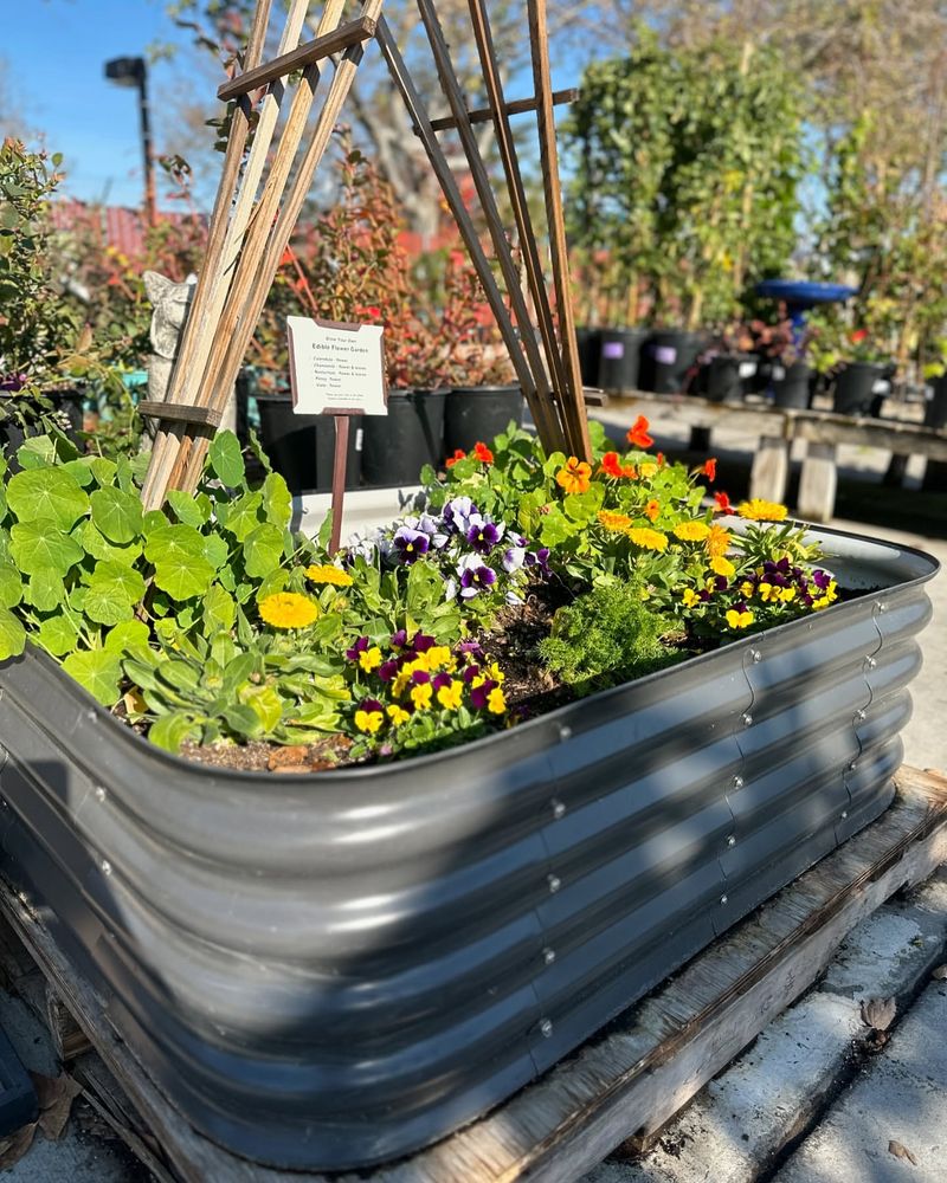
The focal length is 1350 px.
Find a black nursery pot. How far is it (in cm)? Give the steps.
Pixel: (305, 446)
Endpoints: (257, 406), (358, 486)
Apparent span = √((358 − 257)² + (486 − 406)²) = 129 px
Actual span ≈ 31.6 cm
Distance from the camera = focal length × actual span / apparent span = 1350 × 31.6 / 129 = 330.7 cm
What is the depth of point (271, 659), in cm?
200.4
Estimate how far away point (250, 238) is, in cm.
205.6
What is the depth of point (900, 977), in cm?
222.4
